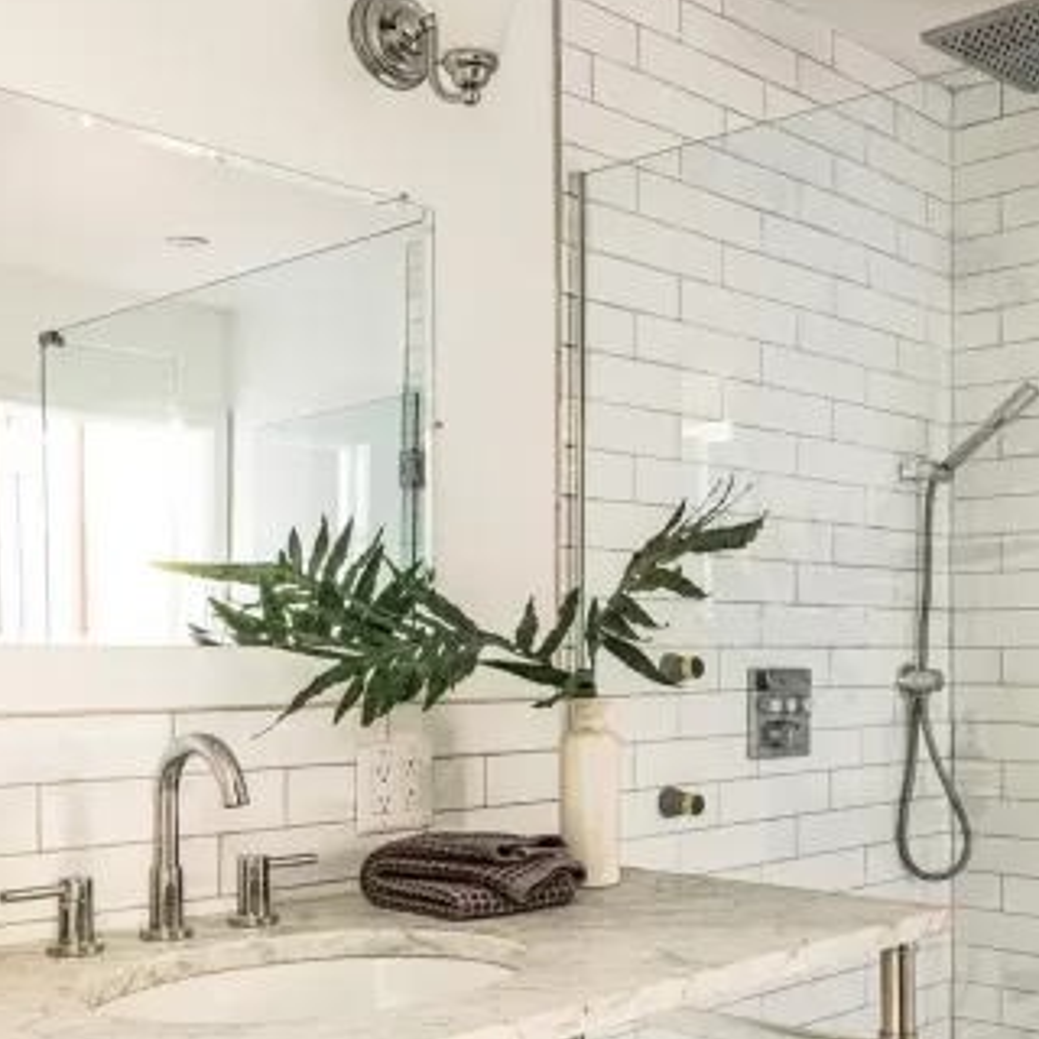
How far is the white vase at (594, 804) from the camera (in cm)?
183.4
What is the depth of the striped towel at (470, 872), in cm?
168.3
